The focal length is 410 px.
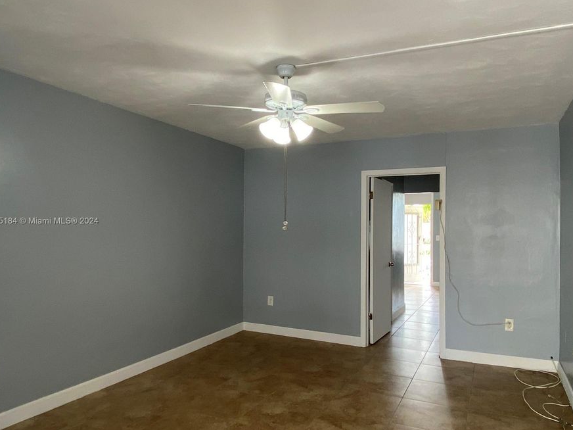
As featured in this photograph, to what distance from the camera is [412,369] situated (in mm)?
4015

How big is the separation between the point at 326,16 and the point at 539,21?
1043 mm

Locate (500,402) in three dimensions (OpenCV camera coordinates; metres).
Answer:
(1.72, 1.51, 3.29)

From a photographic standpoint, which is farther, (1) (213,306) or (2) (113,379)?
(1) (213,306)

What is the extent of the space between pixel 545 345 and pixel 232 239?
3576mm

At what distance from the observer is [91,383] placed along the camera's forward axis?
3.37 meters

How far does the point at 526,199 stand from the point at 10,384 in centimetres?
465

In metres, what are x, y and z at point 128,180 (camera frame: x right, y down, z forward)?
(-1.44, -0.31, 3.76)

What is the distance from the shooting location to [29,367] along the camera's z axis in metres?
2.93

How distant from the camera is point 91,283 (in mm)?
3391

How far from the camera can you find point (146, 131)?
395cm

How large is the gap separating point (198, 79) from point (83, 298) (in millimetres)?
1973

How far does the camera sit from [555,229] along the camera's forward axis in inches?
157

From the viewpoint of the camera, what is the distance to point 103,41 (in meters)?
2.32

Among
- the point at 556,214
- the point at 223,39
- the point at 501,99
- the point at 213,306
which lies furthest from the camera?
the point at 213,306

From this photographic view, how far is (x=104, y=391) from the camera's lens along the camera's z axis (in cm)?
342

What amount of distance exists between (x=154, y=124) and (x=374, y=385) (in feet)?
10.4

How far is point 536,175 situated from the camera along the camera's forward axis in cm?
405

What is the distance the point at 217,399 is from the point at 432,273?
773 cm

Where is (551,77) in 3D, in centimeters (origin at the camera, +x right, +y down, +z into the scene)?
(178, -92, 278)

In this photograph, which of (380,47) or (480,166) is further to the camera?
(480,166)

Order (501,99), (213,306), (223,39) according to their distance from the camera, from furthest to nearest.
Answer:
(213,306) → (501,99) → (223,39)

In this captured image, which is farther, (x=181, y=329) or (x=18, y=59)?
(x=181, y=329)
